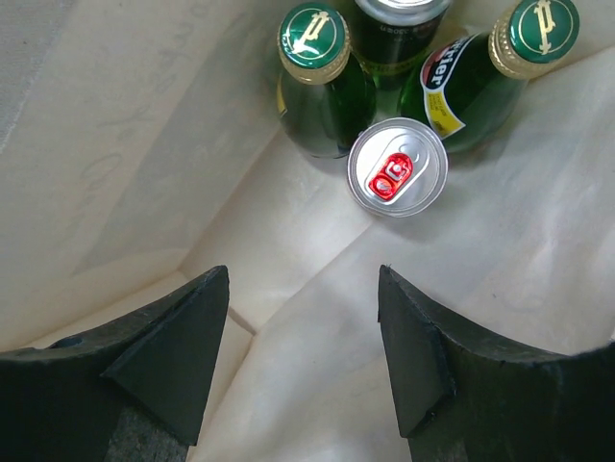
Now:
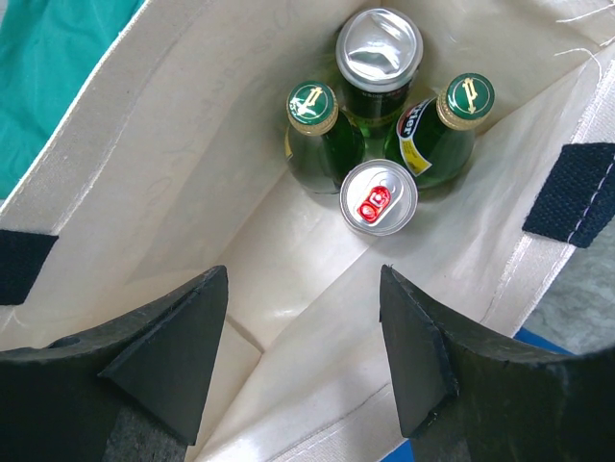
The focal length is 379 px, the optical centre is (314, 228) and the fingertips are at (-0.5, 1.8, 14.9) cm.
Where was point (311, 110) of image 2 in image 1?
[312, 46]
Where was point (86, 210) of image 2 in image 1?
out of view
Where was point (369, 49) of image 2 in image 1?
out of view
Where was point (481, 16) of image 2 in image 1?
out of view
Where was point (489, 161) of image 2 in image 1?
[542, 126]
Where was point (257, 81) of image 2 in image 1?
[240, 20]
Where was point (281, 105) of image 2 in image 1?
[272, 51]
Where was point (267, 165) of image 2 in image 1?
[256, 124]
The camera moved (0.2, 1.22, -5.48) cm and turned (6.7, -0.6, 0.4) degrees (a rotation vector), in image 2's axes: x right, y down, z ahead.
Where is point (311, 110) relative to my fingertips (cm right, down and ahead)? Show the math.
Same point in image 1: (312, 46)
Lens distortion: small
Corrected for the turn = (312, 46) rotated by (-6.7, 0.6, -0.4) degrees = (315, 98)
Shift in y = 98 - 110 = -12 px
Pixels from centre = 98 - 228 = -130 px
Depth = (focal length × move down - pixels from centre × move ahead) / shift = (379 × 1.22 - (-130) × (-5.48)) / (-12) = (462.38 - 712.4) / (-12) = -250.02 / (-12) = 20.8 cm
Right of the camera = (x - centre x) × depth / focal length = (311 - 314) × 20.8 / 379 = -0.2 cm
Down from the camera = (y - centre y) × depth / focal length = (110 - 228) × 20.8 / 379 = -6.5 cm
From the fingertips = (right, down, depth) - fingertips = (-0.2, -6.5, 20.8) - (-0.5, 1.8, 14.9) = (0.3, -8.3, 5.9) cm
Between the fingers? no
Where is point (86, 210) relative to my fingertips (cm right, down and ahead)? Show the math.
Same point in image 1: out of view, so can't triangulate
Depth ≈ 17.9 cm
Right of the camera = (x - centre x) × depth / focal length = (86 - 314) × 17.9 / 379 = -10.8 cm
Down from the camera = (y - centre y) × depth / focal length = (210 - 228) × 17.9 / 379 = -0.9 cm
From the fingertips = (right, down, depth) - fingertips = (-10.8, -0.9, 17.9) - (-0.5, 1.8, 14.9) = (-10.3, -2.7, 3.0) cm
Between the fingers? no
